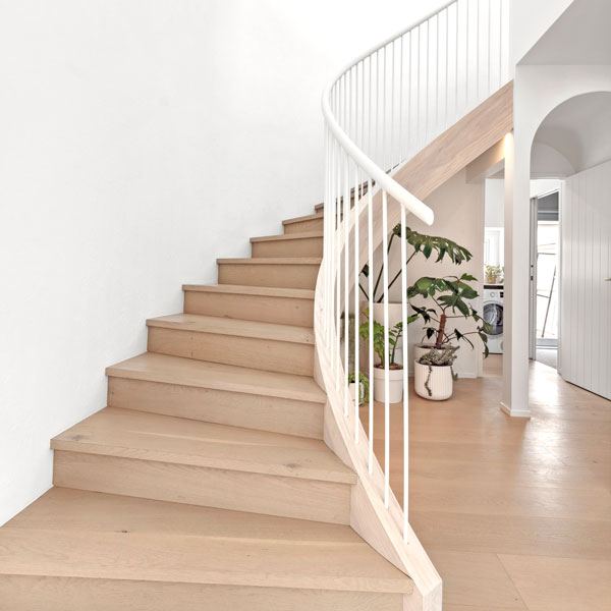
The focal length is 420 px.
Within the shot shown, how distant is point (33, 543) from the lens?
3.75 ft

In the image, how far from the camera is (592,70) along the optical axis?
9.02 feet

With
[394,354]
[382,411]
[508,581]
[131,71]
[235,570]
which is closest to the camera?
[235,570]

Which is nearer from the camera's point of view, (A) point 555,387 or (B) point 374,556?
(B) point 374,556

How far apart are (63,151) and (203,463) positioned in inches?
46.3

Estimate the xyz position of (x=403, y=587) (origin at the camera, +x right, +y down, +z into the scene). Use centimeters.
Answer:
(24, 69, 104)

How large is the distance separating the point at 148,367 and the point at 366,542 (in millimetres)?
1119

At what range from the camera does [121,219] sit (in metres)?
1.88

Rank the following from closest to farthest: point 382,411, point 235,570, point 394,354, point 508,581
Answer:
point 235,570, point 508,581, point 382,411, point 394,354

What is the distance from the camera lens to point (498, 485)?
1.84 metres

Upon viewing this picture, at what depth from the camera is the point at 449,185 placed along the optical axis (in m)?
4.07

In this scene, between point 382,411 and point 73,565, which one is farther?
point 382,411

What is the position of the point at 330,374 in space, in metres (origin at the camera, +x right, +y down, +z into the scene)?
(0.10, 0.26, 1.63)

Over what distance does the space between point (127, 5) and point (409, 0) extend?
3.36 m

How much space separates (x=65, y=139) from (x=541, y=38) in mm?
2603

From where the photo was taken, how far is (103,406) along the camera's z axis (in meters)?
1.76

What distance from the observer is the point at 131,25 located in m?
1.92

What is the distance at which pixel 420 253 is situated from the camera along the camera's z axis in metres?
4.05

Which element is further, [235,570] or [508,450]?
[508,450]

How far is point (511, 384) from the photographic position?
111 inches

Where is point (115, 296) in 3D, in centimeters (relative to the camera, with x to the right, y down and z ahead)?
(-83, -4, 186)

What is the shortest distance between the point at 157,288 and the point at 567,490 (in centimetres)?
214

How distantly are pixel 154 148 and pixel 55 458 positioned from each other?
4.90 feet
